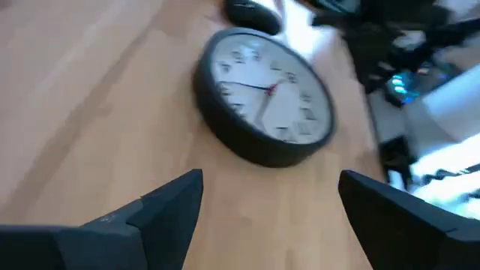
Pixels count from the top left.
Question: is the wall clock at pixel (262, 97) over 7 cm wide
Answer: Yes

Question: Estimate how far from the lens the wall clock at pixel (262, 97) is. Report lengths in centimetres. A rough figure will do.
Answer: I'd estimate 29 cm.

